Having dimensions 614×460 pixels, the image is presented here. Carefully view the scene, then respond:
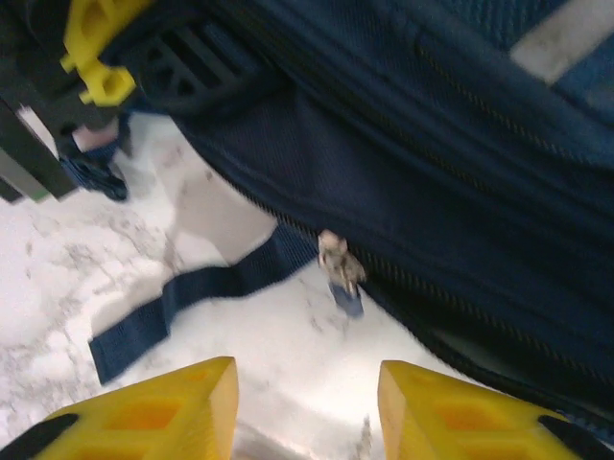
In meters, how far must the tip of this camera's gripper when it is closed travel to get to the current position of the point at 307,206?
0.043

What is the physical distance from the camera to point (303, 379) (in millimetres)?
151

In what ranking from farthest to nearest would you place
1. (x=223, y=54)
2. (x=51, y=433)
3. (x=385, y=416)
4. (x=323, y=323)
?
(x=323, y=323), (x=223, y=54), (x=385, y=416), (x=51, y=433)

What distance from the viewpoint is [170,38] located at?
11.2cm

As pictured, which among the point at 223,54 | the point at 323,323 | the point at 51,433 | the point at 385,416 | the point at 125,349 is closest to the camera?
the point at 51,433

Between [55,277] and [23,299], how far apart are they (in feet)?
0.096

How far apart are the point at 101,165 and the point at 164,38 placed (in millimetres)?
94

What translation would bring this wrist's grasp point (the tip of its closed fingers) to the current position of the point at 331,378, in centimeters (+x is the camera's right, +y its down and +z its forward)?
(0.9, 2.0, 5.3)

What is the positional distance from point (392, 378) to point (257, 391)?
9.4 cm

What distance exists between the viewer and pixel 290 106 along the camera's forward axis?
11.3cm

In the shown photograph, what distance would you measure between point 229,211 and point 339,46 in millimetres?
95

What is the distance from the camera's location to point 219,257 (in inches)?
6.83

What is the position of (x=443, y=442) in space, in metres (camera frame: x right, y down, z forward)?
(0.021, 0.032, 0.057)

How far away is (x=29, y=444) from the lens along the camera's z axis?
5.6 cm

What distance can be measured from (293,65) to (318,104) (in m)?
0.013

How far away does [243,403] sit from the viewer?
15.8 centimetres

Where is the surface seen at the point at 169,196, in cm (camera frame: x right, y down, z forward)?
(-6.9, -1.8, 19.0)

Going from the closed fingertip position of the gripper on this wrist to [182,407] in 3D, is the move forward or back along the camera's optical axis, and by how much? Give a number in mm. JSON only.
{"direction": "back", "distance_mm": 26}

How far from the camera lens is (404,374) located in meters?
0.080

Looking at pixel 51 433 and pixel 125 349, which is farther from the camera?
pixel 125 349

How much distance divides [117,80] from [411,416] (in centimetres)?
12.0

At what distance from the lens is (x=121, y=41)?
0.345ft

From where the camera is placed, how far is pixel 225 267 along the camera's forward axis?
16.9 centimetres

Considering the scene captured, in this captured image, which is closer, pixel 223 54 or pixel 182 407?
pixel 182 407

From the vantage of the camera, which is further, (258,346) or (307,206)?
(258,346)

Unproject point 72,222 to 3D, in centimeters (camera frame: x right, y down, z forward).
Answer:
(-13.5, -0.6, 21.5)

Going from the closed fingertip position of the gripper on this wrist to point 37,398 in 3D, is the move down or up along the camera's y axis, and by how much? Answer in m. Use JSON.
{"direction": "down", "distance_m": 0.056}
